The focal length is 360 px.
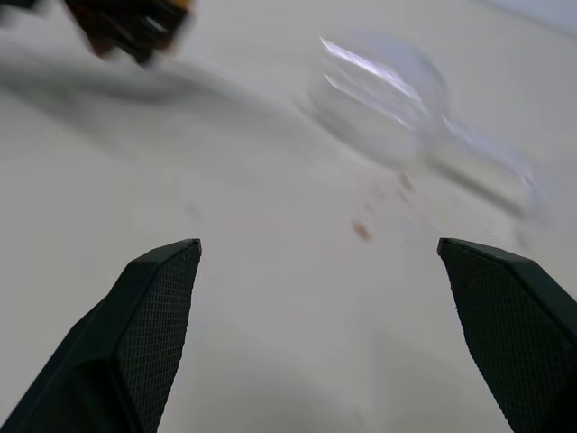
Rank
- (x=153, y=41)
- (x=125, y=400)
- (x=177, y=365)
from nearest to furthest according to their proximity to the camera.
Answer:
(x=125, y=400) → (x=177, y=365) → (x=153, y=41)

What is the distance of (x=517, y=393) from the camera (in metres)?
0.07

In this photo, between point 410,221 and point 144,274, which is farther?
point 410,221

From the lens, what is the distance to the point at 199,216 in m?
0.20

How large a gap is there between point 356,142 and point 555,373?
24.0cm

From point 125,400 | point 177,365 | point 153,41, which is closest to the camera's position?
point 125,400

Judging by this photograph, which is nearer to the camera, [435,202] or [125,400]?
[125,400]

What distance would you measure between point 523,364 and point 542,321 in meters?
0.01

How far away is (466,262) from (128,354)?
3.10 inches

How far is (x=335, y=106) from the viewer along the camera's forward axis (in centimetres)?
30.5

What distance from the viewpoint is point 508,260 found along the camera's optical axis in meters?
0.08

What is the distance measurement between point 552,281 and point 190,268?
8.3 centimetres

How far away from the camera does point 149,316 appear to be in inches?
2.64

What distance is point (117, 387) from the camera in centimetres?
5.8

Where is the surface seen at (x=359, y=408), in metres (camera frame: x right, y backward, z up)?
(0.022, -0.104, -0.057)

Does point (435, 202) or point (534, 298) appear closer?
point (534, 298)

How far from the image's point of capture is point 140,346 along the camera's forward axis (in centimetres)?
6.4

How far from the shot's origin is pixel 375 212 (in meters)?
0.24

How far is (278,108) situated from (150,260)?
23.5 cm

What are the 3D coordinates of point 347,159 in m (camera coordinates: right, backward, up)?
(0.048, -0.271, 0.043)

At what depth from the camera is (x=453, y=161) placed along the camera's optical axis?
287mm

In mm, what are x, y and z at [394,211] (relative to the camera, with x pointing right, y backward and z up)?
(76, -246, 3)

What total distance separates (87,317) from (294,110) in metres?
0.26
